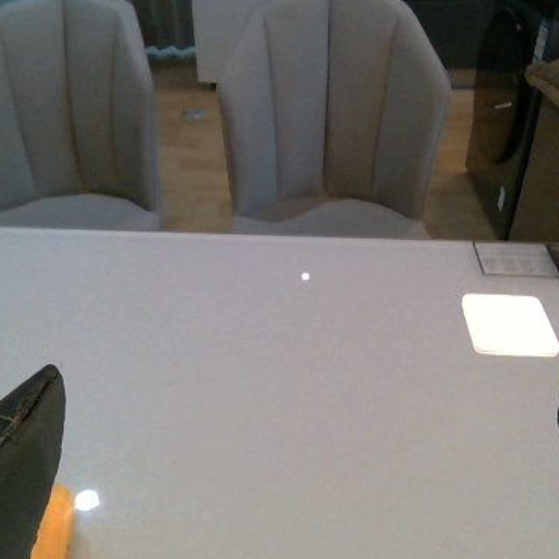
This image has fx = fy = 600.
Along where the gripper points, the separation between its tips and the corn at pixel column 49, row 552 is 0.170 meters.
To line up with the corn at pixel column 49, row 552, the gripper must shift left.
